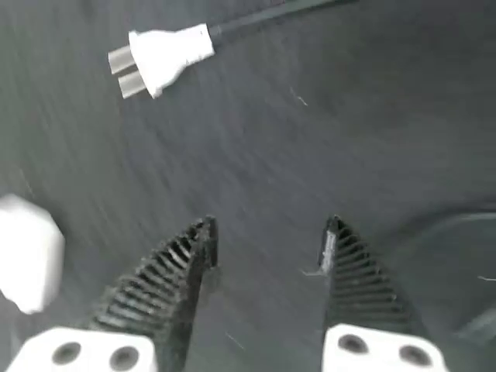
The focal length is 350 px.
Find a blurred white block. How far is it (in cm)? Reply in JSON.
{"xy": [27, 252], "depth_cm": 20.6}
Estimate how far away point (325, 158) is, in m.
0.182
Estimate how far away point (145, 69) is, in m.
0.181
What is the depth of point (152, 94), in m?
0.188
